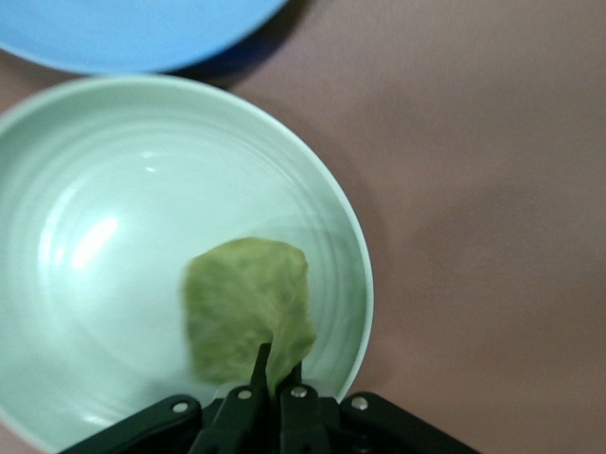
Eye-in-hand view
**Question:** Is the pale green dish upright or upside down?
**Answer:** Upright

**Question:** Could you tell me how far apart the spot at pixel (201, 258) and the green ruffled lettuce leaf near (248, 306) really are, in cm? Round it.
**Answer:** 3 centimeters.

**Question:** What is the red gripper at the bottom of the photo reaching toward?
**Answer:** The gripper is black, not red, and it is at a green leaf.

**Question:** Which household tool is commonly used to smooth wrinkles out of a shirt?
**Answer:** An iron

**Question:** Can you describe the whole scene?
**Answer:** A black gripper reaches in from the bottom edge, at a green leaf that looks like lettuce, over a pale green round dish. Part of a blue dish shows at the top left. Both rest on a plain brownish surface.

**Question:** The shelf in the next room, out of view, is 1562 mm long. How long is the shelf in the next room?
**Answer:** 1562 mm

